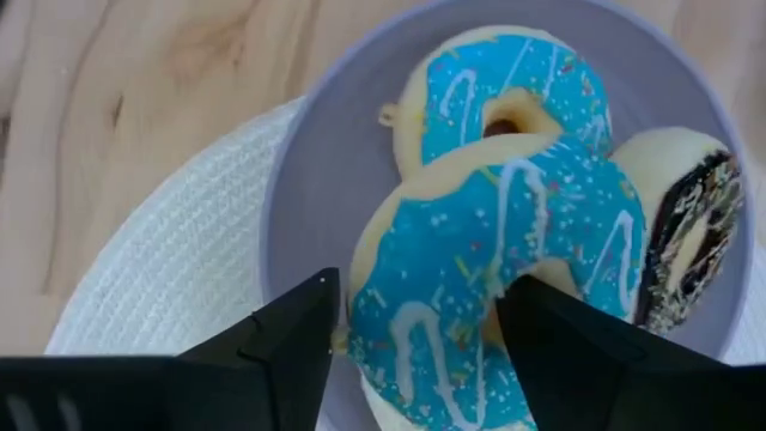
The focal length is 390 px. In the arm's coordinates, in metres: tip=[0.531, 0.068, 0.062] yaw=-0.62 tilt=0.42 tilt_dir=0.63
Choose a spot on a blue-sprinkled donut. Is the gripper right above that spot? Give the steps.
Blue-sprinkled donut: at (487, 214)
Going straight down, the gripper lands at: (421, 287)
Error right in the picture ≈ 0.010 m
Error up in the picture ≈ 0.018 m
Picture right, in the arm's axes = (cos(yaw), sin(yaw)) = (cos(-0.62), sin(-0.62)) = (0.814, -0.581)
Picture up, in the arm's axes = (-sin(yaw), cos(yaw)) = (0.581, 0.814)
Move = error right × picture right + error up × picture up = 0.010 × (0.814, -0.581) + 0.018 × (0.581, 0.814) = (0.019, 0.009) m
Target = tip + move = (0.531, 0.068) + (0.019, 0.009) = (0.550, 0.077) m
Distance to move = √(0.019² + 0.009²) = 0.021 m
Lined up (within 0.02 m)? 0.021 ≥ 0.02, so no
